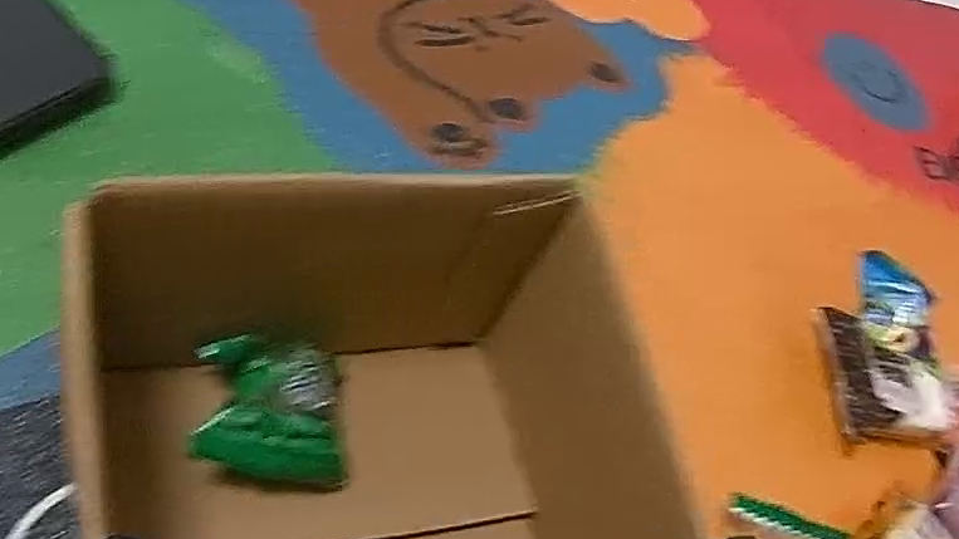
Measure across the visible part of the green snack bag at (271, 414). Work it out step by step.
Physical span ~ 4.6 cm
Opposite edges: (265, 484), (279, 341)
Span in the image = sqrt((279 - 265)**2 + (484 - 341)**2) = 144 px
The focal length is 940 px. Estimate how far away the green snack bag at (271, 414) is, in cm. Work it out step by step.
Distance = focal length * physical span / span in the image = 940 * 4.6 / 144 = 30.0 cm
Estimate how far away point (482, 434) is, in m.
0.35
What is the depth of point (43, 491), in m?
0.29
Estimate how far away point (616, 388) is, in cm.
28.5
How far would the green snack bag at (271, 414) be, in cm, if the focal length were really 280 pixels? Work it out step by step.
Distance = focal length * physical span / span in the image = 280 * 4.6 / 144 = 8.9 cm
